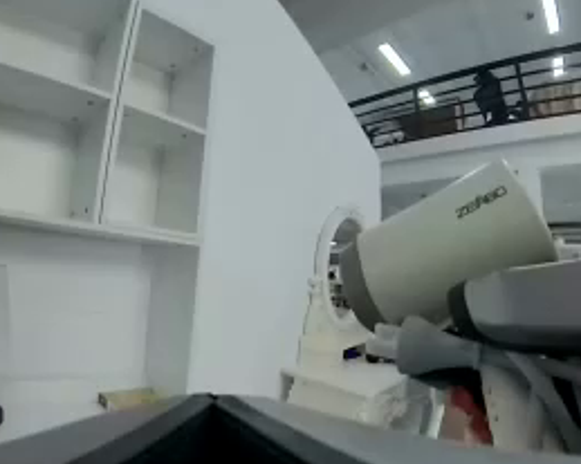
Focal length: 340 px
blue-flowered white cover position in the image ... not in frame
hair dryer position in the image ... column 449, row 245
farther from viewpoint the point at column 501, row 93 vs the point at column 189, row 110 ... point at column 501, row 93
